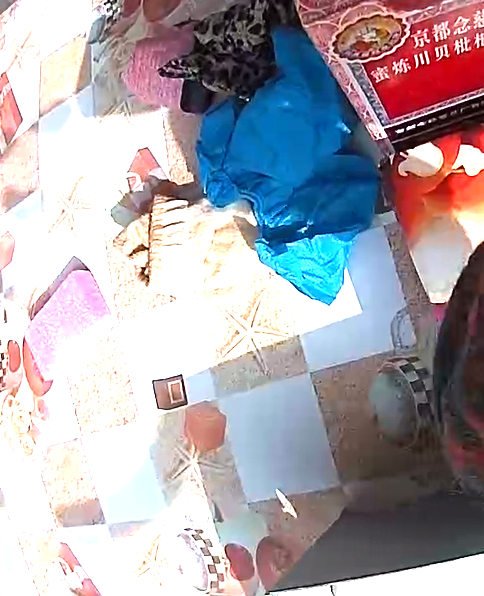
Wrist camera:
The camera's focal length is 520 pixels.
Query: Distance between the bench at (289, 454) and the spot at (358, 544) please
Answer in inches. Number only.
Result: 3.4
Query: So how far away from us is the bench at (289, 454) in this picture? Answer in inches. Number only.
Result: 11.3
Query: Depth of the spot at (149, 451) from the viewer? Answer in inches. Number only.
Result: 13.1
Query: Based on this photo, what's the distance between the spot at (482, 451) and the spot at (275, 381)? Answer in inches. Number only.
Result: 8.5
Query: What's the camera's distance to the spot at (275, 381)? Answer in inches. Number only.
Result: 11.5
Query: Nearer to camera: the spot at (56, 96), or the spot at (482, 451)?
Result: spot at (482, 451)
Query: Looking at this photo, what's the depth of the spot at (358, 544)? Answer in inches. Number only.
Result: 8.1
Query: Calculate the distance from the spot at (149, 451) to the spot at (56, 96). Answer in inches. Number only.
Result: 11.8
